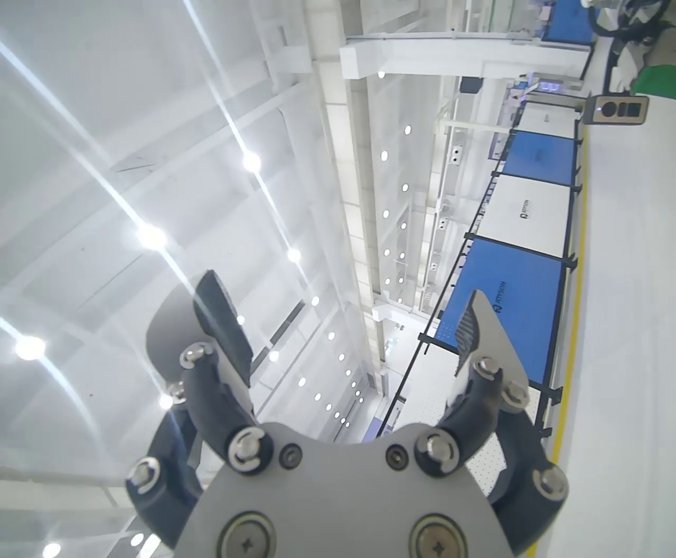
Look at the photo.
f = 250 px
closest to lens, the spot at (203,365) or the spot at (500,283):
the spot at (203,365)
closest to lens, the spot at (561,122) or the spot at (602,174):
the spot at (602,174)
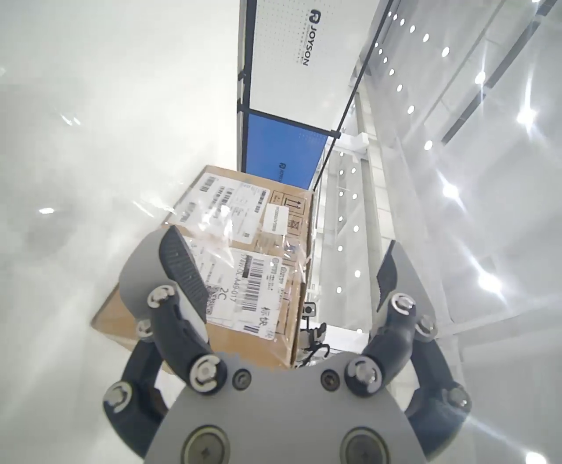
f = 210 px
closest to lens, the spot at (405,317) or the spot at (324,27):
the spot at (405,317)
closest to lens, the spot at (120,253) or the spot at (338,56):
the spot at (120,253)
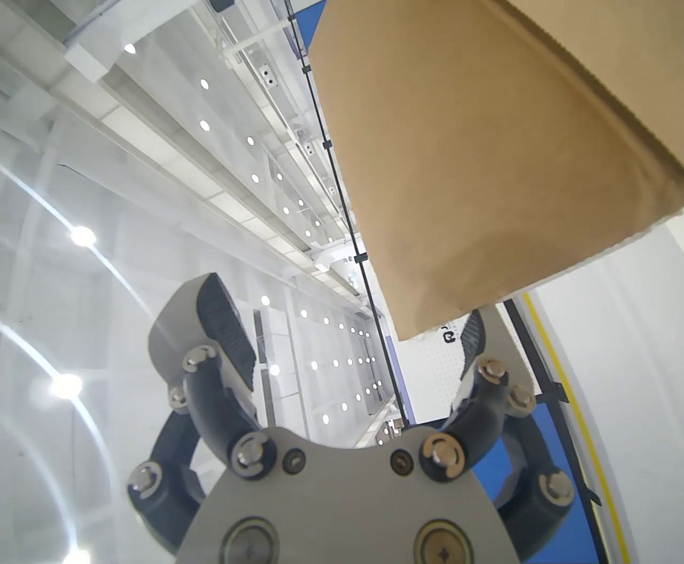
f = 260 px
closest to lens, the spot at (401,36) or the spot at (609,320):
the spot at (401,36)
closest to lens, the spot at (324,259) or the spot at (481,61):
the spot at (481,61)
